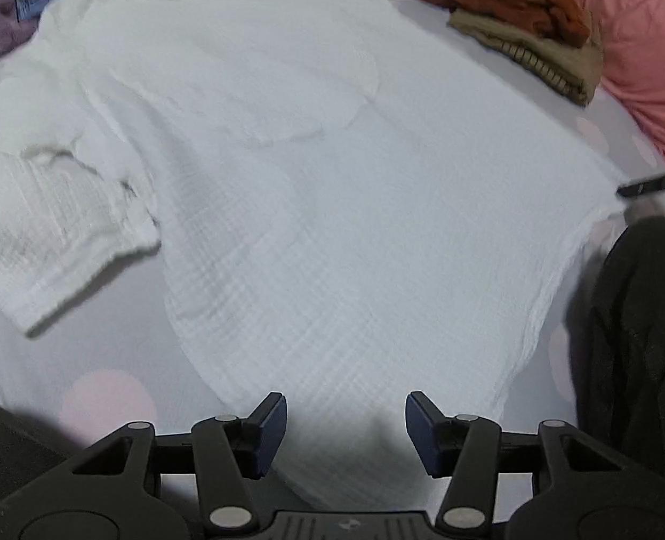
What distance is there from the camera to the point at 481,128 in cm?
37.3

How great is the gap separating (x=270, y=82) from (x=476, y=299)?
0.841 feet

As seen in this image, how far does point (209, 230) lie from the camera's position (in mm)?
253

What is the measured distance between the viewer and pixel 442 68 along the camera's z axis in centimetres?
41.4

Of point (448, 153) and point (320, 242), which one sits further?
point (448, 153)

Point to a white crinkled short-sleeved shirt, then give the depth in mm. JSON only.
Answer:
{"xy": [293, 175], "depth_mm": 286}

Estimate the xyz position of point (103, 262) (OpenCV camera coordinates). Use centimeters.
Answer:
(-15.0, -0.8, 22.9)

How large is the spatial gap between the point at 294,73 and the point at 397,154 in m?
0.129

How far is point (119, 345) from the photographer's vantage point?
0.211m

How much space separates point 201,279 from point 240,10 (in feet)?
1.163

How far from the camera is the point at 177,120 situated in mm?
291

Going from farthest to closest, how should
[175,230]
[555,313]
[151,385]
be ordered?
[555,313], [175,230], [151,385]

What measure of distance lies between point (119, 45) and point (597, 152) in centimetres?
60.7

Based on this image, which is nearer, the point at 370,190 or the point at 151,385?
the point at 151,385

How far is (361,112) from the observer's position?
0.334 metres

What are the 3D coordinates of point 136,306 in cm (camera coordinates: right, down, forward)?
(-12.1, 2.0, 22.3)

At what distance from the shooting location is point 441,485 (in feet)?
0.691

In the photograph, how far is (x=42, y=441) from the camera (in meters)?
0.172
